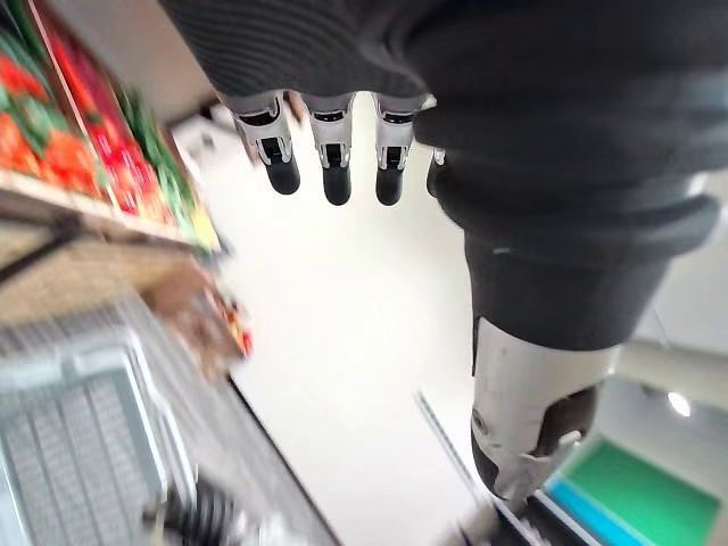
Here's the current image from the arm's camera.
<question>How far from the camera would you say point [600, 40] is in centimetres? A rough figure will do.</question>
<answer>Somewhere near 4cm.</answer>
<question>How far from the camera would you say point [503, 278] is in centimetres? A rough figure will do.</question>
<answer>Somewhere near 7cm.</answer>
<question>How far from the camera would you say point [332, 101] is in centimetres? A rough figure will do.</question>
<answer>Somewhere near 12cm.</answer>
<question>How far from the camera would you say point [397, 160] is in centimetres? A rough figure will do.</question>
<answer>Somewhere near 17cm.</answer>
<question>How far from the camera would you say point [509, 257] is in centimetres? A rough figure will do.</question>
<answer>Somewhere near 7cm.</answer>
